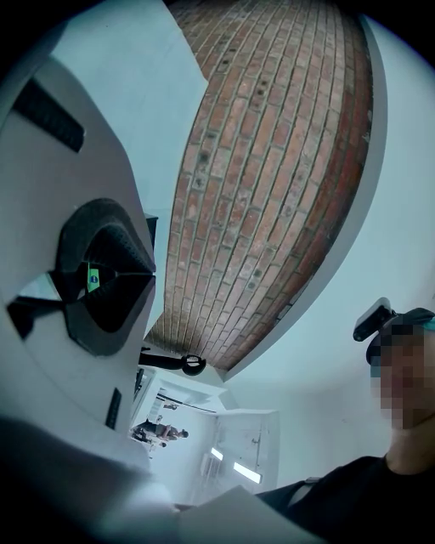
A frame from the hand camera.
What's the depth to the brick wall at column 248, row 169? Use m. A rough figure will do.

0.37 m

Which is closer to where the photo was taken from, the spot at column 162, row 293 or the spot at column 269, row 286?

the spot at column 269, row 286

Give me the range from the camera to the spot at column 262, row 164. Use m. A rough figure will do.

0.35 m

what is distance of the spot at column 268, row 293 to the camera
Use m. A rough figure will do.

0.60 m

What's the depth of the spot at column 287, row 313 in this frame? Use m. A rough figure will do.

0.57 m

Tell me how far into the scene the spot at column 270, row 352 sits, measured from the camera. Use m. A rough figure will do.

0.62 m

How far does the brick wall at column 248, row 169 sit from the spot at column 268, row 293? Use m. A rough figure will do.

0.53 m

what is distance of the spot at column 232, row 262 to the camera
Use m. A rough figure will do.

0.55 m

